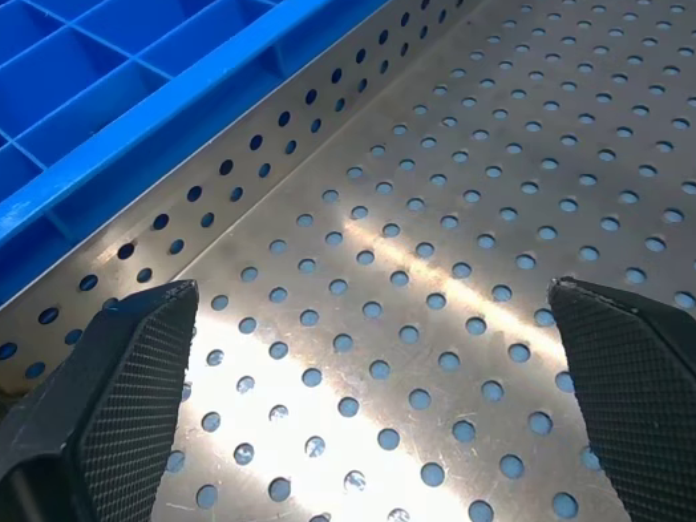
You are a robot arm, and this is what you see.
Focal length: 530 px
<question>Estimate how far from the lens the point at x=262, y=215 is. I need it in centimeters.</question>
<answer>From the viewpoint of this photo, the point at x=262, y=215 is 22.9 cm away.</answer>
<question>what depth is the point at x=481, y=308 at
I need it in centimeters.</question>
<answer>The distance between the lens and the point at x=481, y=308 is 19.8 cm.</answer>
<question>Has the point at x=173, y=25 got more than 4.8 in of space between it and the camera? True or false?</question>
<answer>True.</answer>
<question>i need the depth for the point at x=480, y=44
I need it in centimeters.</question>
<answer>From the lens, the point at x=480, y=44 is about 28.3 cm away.</answer>
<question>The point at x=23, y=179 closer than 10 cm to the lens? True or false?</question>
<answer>False.</answer>
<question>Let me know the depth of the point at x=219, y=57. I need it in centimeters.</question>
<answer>From the lens, the point at x=219, y=57 is about 18.8 cm away.</answer>
